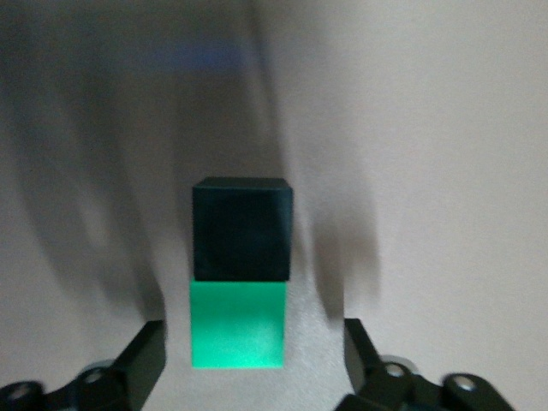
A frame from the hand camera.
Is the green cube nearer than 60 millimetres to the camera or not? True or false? false
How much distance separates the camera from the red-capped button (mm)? not in frame
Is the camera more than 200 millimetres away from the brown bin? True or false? brown bin not found
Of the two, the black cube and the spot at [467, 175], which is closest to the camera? the black cube
